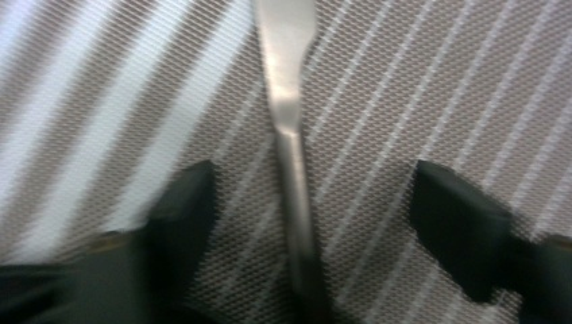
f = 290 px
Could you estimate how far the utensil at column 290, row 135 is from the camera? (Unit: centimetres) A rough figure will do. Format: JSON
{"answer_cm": 10}
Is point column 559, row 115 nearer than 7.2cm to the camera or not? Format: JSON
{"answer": false}
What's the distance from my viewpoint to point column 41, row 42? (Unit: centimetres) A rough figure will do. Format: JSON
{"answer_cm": 10}
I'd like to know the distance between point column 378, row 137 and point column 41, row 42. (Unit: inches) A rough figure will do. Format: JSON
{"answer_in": 5}
